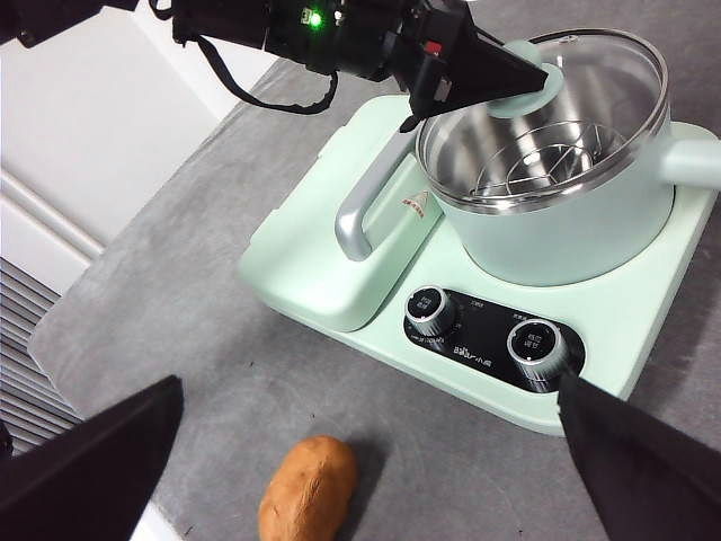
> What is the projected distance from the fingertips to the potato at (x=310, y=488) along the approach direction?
That'd be 6.7 inches.
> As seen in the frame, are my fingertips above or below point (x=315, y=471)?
The fingertips appear above point (x=315, y=471) in the frame.
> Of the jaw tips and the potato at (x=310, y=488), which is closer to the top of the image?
The jaw tips are closer to the top edge than the potato at (x=310, y=488).
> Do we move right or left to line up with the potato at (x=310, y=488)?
Should be left.
